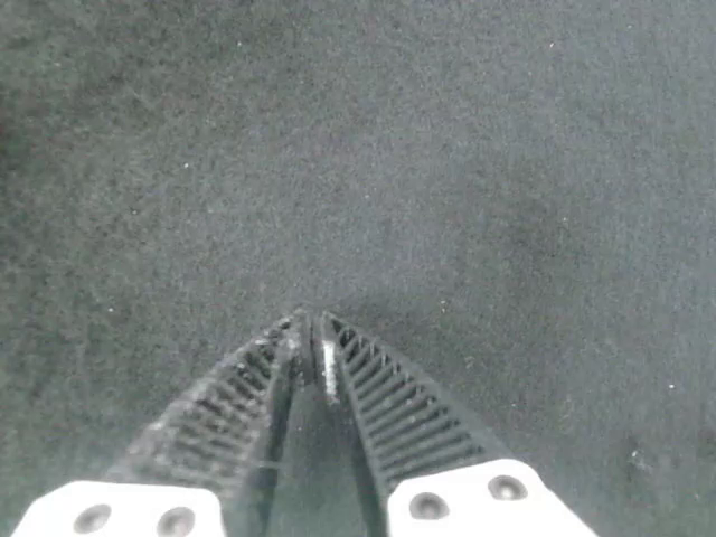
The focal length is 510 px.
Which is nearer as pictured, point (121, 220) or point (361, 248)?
point (121, 220)

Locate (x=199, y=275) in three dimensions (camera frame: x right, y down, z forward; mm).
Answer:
(-44, 4, 146)

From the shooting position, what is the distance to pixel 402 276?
0.17 meters

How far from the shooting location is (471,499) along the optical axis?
7.7 cm

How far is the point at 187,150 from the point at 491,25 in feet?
0.43

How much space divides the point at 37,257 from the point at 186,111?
5.8 cm

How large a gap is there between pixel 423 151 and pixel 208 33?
80 mm

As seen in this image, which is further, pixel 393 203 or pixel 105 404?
pixel 393 203

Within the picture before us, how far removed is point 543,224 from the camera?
0.640 feet

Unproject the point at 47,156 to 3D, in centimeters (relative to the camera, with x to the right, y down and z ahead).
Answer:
(-8.2, -2.8, 13.7)

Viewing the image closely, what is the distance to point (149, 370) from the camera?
0.452 feet

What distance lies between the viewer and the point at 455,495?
0.255 feet

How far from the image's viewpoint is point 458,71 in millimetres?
191

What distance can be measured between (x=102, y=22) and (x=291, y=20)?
0.06 metres

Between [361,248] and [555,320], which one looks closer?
[361,248]

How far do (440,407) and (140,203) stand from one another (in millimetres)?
100

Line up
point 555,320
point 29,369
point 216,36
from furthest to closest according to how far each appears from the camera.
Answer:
point 555,320
point 216,36
point 29,369

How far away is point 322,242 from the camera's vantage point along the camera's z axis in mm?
161

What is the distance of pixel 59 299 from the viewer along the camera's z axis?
133mm

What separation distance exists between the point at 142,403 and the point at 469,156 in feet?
0.44

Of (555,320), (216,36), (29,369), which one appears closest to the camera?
(29,369)

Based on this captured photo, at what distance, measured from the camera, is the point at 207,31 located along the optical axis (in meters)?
0.16

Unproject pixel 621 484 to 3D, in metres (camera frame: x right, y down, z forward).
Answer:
(0.101, 0.083, 0.190)
